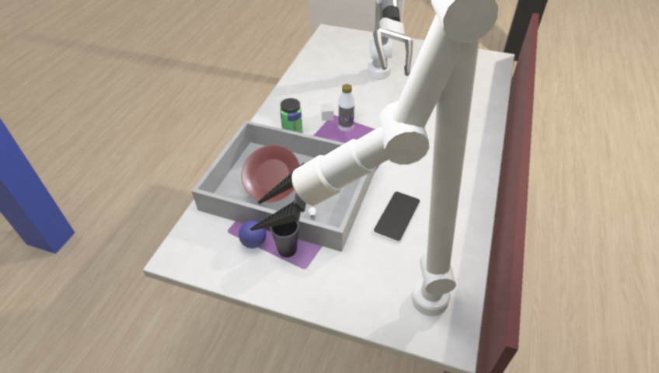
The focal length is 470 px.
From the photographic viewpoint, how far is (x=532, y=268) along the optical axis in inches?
81.30

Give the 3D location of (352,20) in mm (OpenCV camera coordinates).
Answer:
(128, -929, 2607)

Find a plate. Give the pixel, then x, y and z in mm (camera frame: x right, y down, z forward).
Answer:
(268, 171), at (-161, -40, 1230)

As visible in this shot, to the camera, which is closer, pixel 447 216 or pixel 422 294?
pixel 447 216

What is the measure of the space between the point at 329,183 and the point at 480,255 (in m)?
0.58

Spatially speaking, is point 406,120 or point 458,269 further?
point 458,269

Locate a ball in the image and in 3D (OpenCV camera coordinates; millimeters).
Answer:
(251,236), at (-183, 118, 1092)

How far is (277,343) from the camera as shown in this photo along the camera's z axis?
1833 mm

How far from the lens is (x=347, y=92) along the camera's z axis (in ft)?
4.43

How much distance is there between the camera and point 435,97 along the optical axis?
600 millimetres

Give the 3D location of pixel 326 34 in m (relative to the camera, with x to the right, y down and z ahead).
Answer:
(-0.014, -0.607, 1.860)

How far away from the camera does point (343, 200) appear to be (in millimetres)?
1240

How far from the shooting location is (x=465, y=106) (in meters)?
0.63

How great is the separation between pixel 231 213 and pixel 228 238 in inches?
2.57

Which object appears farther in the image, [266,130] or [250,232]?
[266,130]

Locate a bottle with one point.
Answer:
[346,109]

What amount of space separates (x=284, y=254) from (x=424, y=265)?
0.34m

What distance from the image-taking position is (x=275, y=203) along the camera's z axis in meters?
1.23

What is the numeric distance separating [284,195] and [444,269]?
1.524ft

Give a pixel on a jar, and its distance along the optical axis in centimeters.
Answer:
(291, 115), 130.4 centimeters

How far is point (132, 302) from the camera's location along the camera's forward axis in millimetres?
1963
